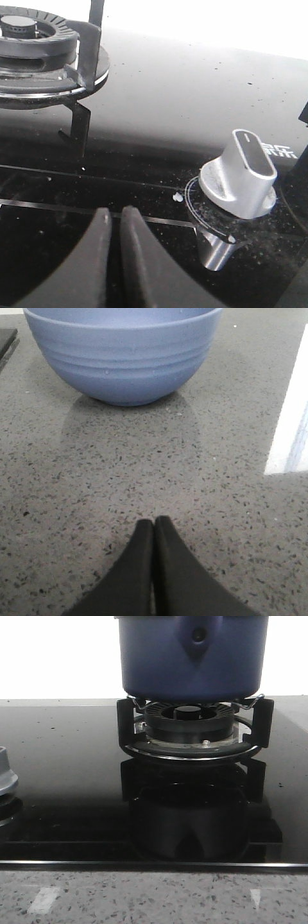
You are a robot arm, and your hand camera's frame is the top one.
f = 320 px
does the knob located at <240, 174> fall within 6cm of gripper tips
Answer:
no
